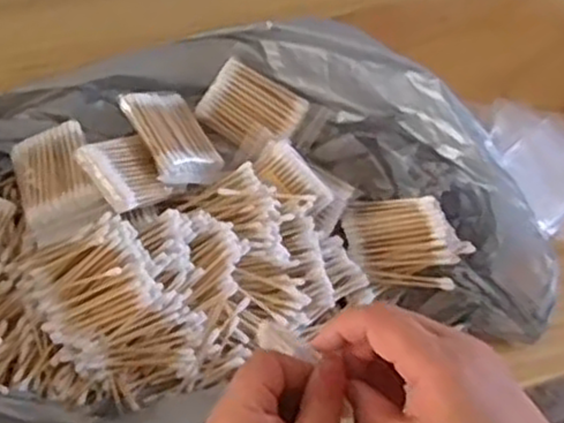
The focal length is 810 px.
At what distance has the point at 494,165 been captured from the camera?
586 millimetres

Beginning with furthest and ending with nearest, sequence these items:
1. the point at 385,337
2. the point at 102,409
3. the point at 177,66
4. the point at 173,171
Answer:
1. the point at 177,66
2. the point at 173,171
3. the point at 102,409
4. the point at 385,337

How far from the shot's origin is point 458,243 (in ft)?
1.942

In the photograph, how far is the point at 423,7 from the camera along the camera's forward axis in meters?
0.797

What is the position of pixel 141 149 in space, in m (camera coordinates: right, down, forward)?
(-0.102, -0.045, 0.574)

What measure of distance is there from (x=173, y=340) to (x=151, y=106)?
0.586 ft

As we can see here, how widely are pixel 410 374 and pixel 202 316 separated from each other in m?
0.190

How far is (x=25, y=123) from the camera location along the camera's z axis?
60.2cm

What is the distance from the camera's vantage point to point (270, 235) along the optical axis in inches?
22.18

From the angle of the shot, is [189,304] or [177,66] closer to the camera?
[189,304]

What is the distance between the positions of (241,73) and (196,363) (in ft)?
0.738

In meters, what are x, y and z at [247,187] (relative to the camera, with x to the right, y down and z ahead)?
(-0.025, -0.017, 0.573)

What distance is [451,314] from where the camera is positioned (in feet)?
1.978

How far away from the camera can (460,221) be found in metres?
0.625

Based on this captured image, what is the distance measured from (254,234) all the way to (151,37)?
28.2cm

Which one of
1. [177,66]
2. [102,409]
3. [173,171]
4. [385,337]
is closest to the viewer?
[385,337]

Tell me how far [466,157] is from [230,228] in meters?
0.175

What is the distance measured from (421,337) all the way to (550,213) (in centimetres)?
31.4

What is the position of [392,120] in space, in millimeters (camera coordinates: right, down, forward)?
(82, -68, 610)

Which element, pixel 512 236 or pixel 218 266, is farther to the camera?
pixel 512 236

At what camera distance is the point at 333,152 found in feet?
2.008

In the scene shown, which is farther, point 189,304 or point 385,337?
point 189,304

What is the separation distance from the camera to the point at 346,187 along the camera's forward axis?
60.5 centimetres
